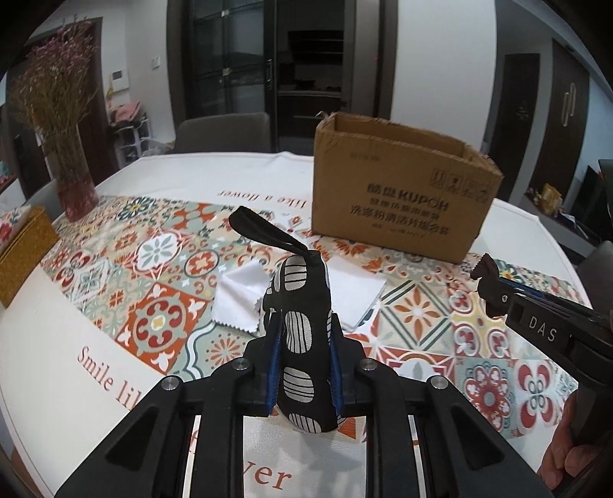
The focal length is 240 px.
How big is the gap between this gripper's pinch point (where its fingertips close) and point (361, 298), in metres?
0.132

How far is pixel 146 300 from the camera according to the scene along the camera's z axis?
0.242 metres

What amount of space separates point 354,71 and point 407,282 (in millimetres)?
1511

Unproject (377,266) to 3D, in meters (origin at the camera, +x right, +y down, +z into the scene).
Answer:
(0.094, 0.008, 0.289)

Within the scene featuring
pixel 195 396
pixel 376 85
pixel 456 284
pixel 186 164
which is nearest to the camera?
pixel 195 396

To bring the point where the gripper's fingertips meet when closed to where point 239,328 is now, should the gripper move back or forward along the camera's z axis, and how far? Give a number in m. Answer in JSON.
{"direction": "forward", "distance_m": 0.087}

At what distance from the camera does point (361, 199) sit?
0.273 m

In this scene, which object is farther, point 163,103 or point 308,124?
point 308,124

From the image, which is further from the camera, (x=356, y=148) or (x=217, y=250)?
(x=217, y=250)

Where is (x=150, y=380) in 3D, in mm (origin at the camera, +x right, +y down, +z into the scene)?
(-149, 117, 172)

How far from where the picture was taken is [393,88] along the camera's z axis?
3.165 ft

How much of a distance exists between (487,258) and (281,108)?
352.6cm

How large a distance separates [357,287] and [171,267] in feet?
0.792

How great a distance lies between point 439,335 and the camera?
0.214m

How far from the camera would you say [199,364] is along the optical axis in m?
0.192

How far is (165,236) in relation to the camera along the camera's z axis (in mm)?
332

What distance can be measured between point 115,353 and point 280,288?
23.3 centimetres

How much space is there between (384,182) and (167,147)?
6.178ft

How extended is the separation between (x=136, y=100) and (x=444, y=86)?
2.288 meters

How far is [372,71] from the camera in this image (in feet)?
3.439

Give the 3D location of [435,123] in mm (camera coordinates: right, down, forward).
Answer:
(747, -776, 1019)

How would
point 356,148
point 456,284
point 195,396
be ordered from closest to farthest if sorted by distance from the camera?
point 195,396, point 356,148, point 456,284

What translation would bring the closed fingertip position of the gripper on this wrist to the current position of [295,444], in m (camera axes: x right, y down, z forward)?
(-0.006, 0.110, 0.013)

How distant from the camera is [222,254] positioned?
0.302m

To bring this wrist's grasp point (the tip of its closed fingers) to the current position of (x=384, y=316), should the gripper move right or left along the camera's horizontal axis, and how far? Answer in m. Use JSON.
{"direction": "right", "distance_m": 0.085}

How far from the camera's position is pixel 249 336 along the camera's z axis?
218 millimetres

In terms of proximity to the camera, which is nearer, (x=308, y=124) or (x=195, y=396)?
(x=195, y=396)
